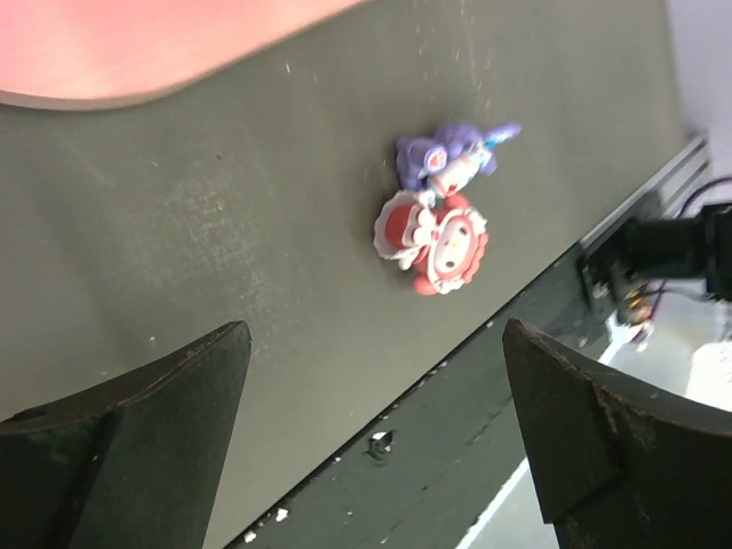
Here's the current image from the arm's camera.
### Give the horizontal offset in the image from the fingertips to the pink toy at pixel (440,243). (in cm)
right 3.6

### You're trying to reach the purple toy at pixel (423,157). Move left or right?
right

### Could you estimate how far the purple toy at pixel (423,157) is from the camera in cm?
23.5

